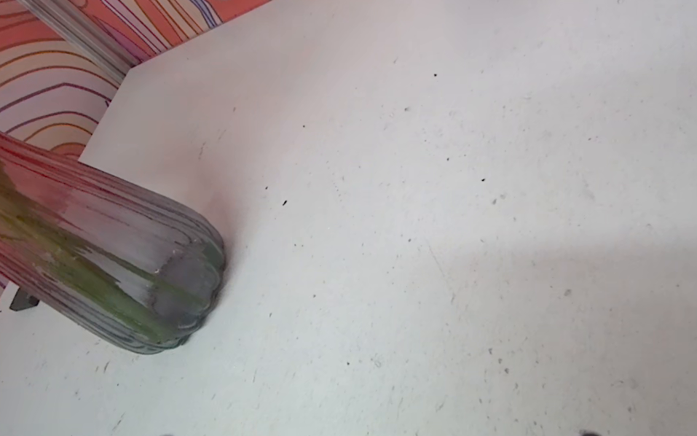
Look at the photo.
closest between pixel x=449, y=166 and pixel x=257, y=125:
Pixel x=449, y=166
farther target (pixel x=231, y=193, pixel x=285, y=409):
Pixel x=231, y=193
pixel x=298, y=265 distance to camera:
333 mm
